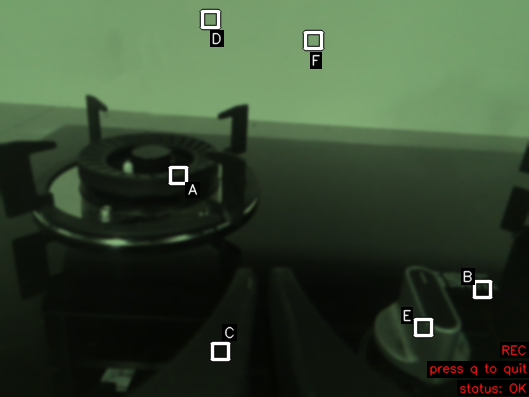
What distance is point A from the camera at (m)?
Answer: 0.287
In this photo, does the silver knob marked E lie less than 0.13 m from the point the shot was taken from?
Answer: No
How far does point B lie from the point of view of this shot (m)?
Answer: 0.248
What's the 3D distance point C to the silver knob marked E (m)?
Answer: 0.132
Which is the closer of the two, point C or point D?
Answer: point C
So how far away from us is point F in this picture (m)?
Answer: 0.541
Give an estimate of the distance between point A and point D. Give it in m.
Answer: 0.315
